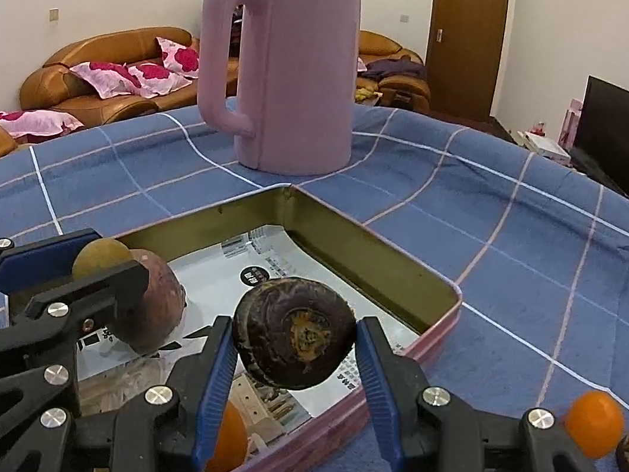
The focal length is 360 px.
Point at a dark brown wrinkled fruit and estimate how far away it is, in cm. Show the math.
Location: (294, 327)
Edge pixels: (294, 277), (294, 389)
Size in the image = 389 - 277 = 112 px
Actual size ≈ 3.6 cm
Depth = focal length * actual size / size in the image = 360 * 3.6 / 112 = 11.6 cm
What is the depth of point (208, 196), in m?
0.329
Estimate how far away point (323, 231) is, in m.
0.244
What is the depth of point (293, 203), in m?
0.259
